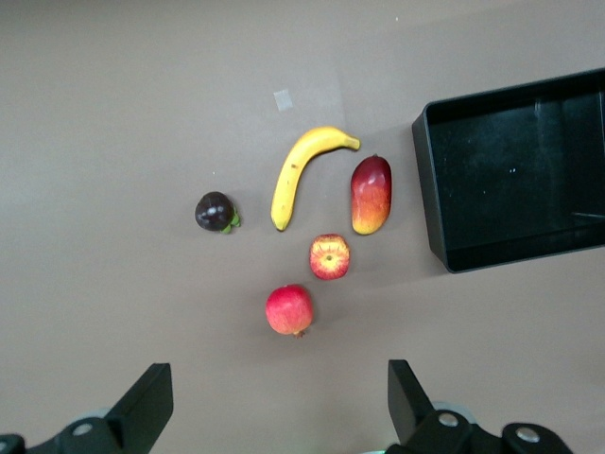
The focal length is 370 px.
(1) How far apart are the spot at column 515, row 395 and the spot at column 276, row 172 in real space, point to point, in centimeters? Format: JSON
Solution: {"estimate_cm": 57.6}
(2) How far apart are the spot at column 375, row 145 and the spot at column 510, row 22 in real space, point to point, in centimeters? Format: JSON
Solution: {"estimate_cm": 27.8}
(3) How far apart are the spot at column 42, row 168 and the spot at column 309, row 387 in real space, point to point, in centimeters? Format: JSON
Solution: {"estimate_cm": 59.1}
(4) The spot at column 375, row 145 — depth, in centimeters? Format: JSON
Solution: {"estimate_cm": 59.3}
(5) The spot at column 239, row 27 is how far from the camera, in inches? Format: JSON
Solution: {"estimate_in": 22.5}
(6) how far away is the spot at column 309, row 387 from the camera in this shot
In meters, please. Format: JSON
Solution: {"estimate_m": 0.653}
